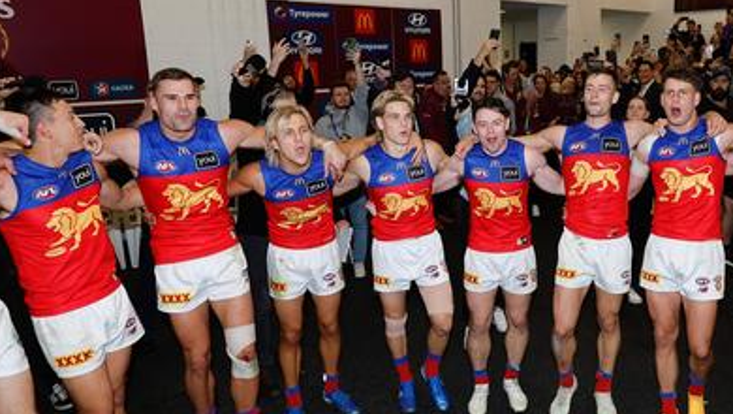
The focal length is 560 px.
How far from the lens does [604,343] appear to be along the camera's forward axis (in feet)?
11.5

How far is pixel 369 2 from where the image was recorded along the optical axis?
11147mm

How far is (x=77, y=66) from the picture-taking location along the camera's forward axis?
8860 millimetres

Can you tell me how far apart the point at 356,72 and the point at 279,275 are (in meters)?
4.06

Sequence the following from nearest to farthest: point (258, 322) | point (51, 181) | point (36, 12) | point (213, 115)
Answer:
point (51, 181) < point (258, 322) < point (36, 12) < point (213, 115)

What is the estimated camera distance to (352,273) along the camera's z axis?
666 centimetres

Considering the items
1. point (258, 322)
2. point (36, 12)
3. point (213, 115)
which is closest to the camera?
point (258, 322)

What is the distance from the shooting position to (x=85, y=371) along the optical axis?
3032mm

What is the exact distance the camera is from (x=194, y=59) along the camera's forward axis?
9.68 m

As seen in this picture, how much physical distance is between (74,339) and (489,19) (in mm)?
11695

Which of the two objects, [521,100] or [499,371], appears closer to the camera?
[499,371]

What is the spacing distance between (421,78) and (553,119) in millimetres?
4434

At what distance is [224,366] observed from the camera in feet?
16.0

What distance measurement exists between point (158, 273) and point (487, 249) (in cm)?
195

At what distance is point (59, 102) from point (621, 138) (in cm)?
313

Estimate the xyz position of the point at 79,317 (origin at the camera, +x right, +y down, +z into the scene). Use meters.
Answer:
(-1.35, 0.51, 3.02)

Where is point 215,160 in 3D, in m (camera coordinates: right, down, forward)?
(-0.85, -0.28, 3.42)

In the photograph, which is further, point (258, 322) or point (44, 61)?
point (44, 61)

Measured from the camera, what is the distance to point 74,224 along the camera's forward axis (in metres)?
3.03

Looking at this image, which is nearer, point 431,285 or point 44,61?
point 431,285

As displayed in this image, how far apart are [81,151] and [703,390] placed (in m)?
4.07

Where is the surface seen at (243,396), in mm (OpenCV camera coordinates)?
(-703, 1118, 3632)

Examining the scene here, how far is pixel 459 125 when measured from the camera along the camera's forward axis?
681 centimetres
